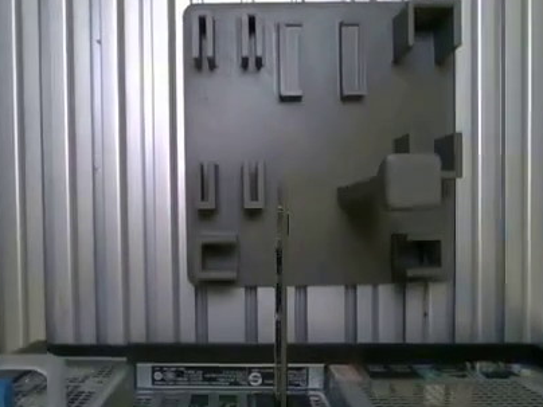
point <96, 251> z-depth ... 15.9 inches.
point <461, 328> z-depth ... 16.6 inches.
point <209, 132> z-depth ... 16.1 inches.
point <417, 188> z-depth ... 10.9 inches.
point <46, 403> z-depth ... 10.4 inches.
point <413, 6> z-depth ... 15.2 inches.
